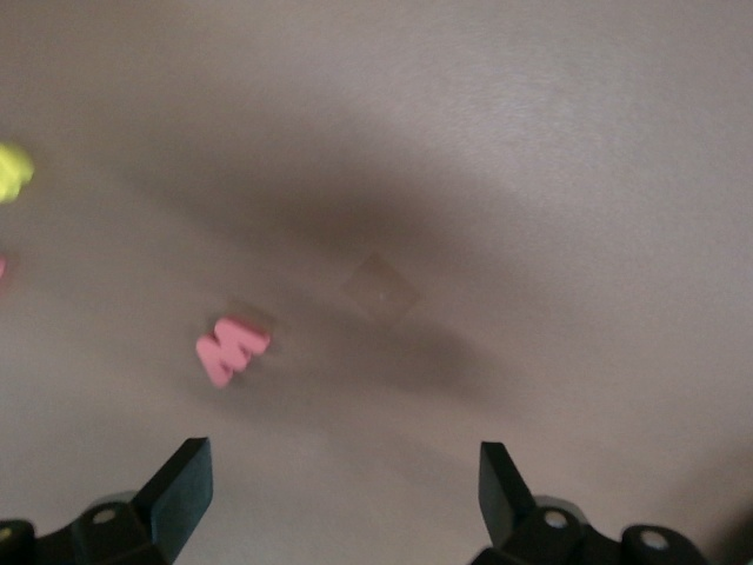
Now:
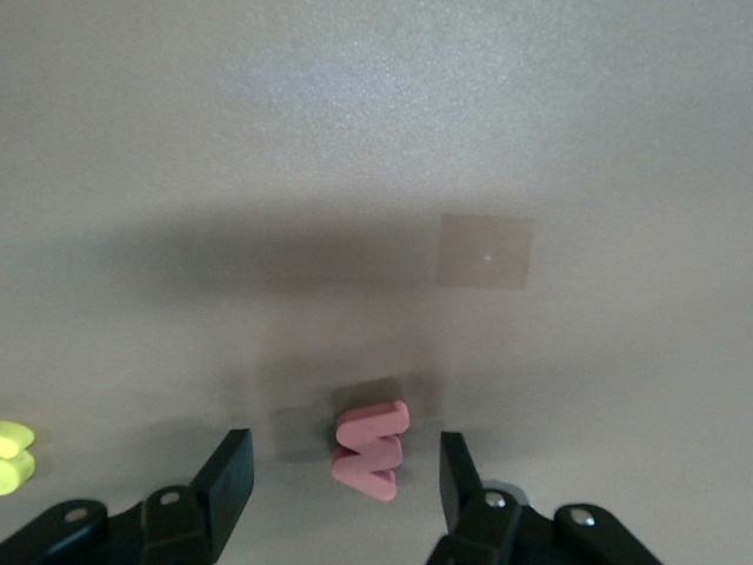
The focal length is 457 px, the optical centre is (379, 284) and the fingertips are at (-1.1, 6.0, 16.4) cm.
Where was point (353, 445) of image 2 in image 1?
[220, 338]
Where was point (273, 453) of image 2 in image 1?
[176, 308]
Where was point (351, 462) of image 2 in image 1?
[212, 346]
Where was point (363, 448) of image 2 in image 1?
[225, 344]
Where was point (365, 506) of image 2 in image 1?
[200, 380]
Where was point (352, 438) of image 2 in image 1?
[222, 333]
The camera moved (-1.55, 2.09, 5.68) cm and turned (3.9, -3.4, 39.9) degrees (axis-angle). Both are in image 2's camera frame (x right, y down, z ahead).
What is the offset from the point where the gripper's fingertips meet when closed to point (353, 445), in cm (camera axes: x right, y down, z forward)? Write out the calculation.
In image 1: (220, 338)
Lens distortion: small
Without the rotation = (220, 338) rotated by (-3.9, 3.4, -39.9) degrees = (327, 447)
Parallax in x = 327 - 353 = -26 px
Pixels from centre = 327 - 379 = -52 px
Depth = (focal length * move right - pixels from centre * move ahead) / parallax = (457 * (-1.55) - (-52) * 5.68) / (-26) = (-708.35 - (-295.36)) / (-26) = -412.99 / (-26) = 15.9 cm
Right of the camera = (x - centre x) * depth / focal length = (353 - 379) * 15.9 / 457 = -0.9 cm
Down from the camera = (y - centre y) * depth / focal length = (445 - 284) * 15.9 / 457 = 5.6 cm
From the fingertips = (right, down, depth) - fingertips = (-0.9, 5.6, 15.9) - (-1.1, 6.0, 16.4) = (0.2, -0.4, -0.5) cm
If I closed now, would that point be between the fingertips? yes
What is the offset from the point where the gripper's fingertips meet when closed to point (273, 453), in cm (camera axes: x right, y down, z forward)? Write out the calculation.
In image 1: (176, 308)
Lens distortion: small
Without the rotation = (176, 308) rotated by (-3.9, 3.4, -39.9) degrees = (275, 451)
Parallax in x = 275 - 273 = 2 px, too small to triangulate
Estimated depth: about 16.5 cm
Right of the camera = (x - centre x) * depth / focal length = (273 - 379) * 16.5 / 457 = -3.8 cm
Down from the camera = (y - centre y) * depth / focal length = (453 - 284) * 16.5 / 457 = 6.1 cm
From the fingertips = (right, down, depth) - fingertips = (-3.8, 6.1, 16.5) - (-1.1, 6.0, 16.4) = (-2.7, 0.1, 0.1) cm
If I closed now, would that point be between the fingertips? maybe
